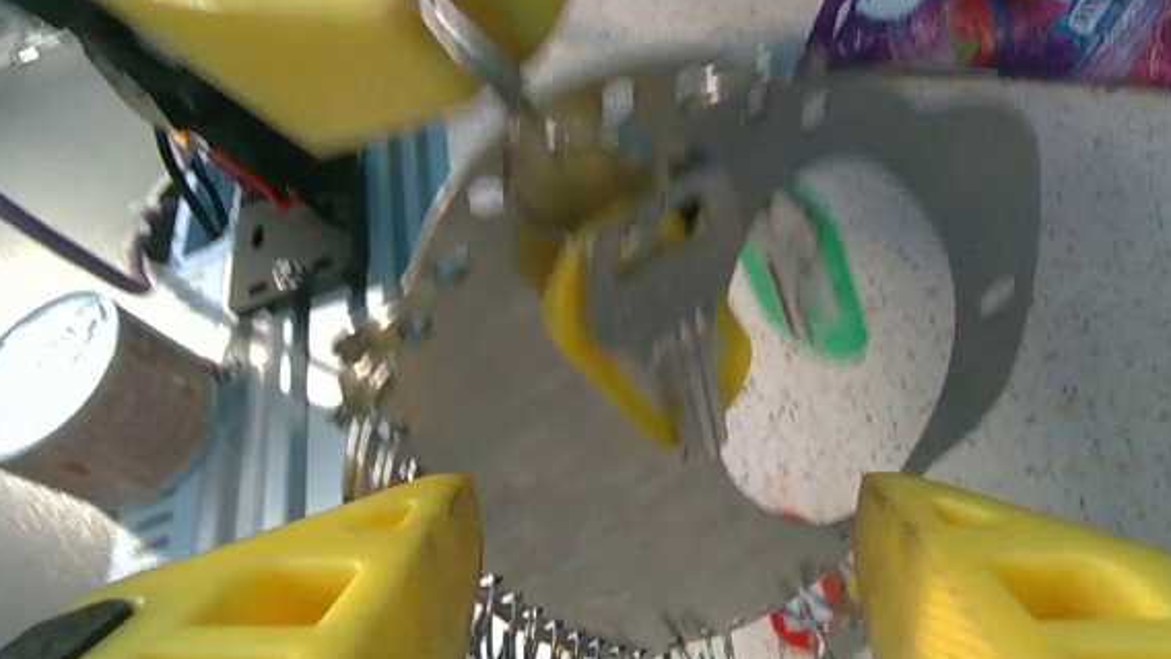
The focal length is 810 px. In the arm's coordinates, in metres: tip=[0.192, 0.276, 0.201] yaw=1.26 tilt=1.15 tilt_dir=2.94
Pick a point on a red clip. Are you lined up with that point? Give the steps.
Red clip: at (805, 622)
Where the gripper would land if lowered vertically: below the picture
Error right in the picture ≈ -0.002 m
Error up in the picture ≈ 0.026 m
Picture right, in the arm's axes = (cos(yaw), sin(yaw)) = (cos(1.26), sin(1.26)) = (0.306, 0.952)
Picture up, in the arm's axes = (-sin(yaw), cos(yaw)) = (-0.952, 0.306)
Move = error right * picture right + error up * picture up = -0.002 * (0.306, 0.952) + 0.026 * (-0.952, 0.306) = (-0.025, 0.006) m
Goal = tip + move = (0.192, 0.276) + (-0.025, 0.006) = (0.167, 0.282) m
Length of the move = sqrt((-0.025)^2 + 0.006^2) = 0.026 m
Lined up (within 0.02 m)? 0.026 >= 0.02, so no
